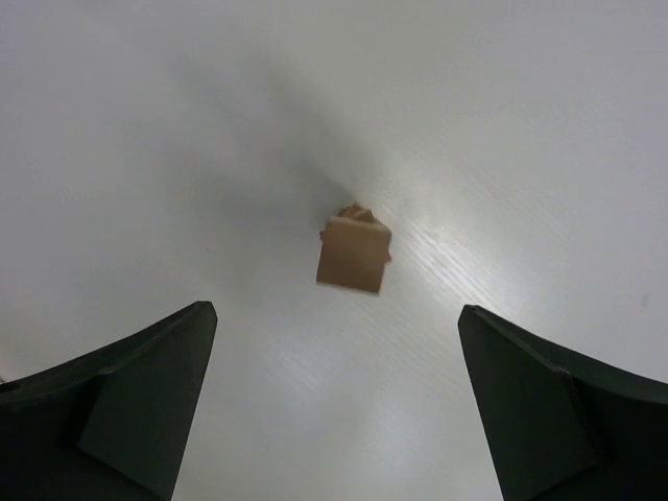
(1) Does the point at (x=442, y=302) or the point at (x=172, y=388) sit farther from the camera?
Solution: point at (x=442, y=302)
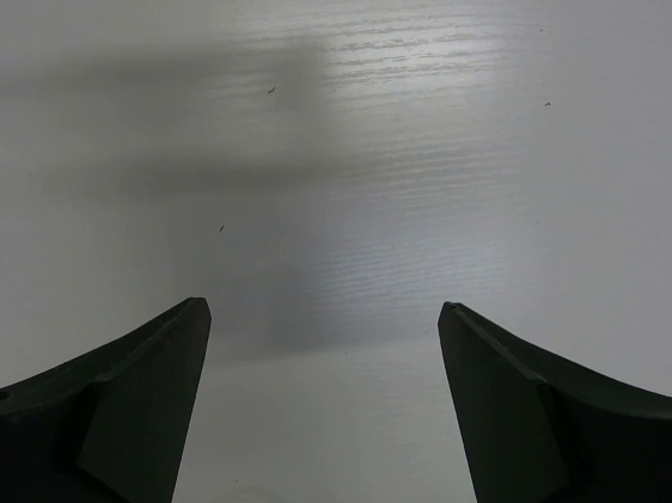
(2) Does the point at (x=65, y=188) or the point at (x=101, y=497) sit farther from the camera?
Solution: point at (x=65, y=188)
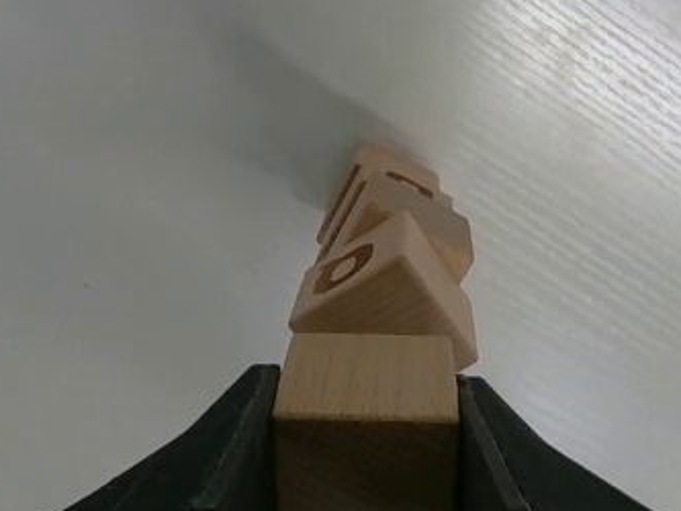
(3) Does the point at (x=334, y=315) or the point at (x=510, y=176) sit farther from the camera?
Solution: point at (x=510, y=176)
